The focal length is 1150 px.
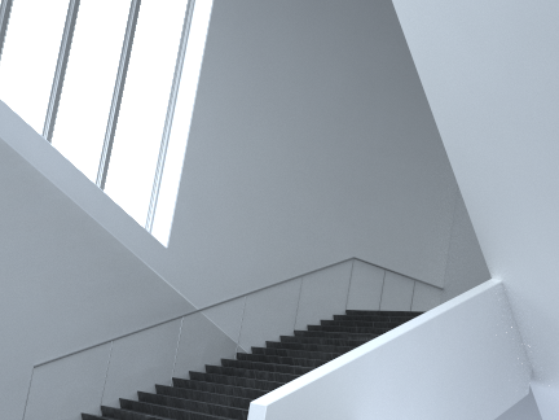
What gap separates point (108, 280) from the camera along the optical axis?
19108mm

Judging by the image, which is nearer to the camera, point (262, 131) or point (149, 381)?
point (149, 381)

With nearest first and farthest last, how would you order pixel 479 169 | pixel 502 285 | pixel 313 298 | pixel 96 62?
pixel 479 169 → pixel 502 285 → pixel 96 62 → pixel 313 298

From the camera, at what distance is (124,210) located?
1938 cm

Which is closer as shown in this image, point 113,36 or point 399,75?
point 113,36

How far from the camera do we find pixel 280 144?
2228cm

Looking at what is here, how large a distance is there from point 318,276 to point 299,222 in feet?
4.11

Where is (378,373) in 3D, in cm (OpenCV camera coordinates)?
(121, 202, 1421)

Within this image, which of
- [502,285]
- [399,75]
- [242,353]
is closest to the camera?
[502,285]

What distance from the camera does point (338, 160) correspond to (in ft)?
77.4

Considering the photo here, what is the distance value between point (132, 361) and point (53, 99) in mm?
4626

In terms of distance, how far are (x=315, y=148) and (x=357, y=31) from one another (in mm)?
2821

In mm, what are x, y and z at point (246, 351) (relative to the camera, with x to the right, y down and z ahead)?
(-627, 2670, 21608)

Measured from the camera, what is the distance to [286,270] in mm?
22438

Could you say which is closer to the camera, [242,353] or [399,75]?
[242,353]

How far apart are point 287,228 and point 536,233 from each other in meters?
7.72

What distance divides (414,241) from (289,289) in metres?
4.27

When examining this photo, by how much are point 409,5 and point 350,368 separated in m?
4.51

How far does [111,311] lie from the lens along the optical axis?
19.2 m

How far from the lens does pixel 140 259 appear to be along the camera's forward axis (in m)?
19.6

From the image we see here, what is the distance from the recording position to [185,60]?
21002 millimetres

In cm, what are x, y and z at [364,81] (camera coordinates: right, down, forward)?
(177, -270, 2424)

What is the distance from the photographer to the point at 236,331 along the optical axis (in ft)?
70.2
